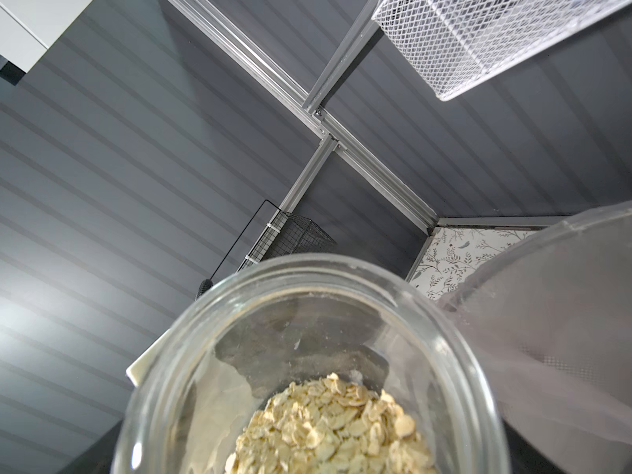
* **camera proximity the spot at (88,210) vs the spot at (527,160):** the spot at (527,160)
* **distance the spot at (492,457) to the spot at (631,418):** 20.5 cm
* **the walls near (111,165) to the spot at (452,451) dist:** 71.5 cm
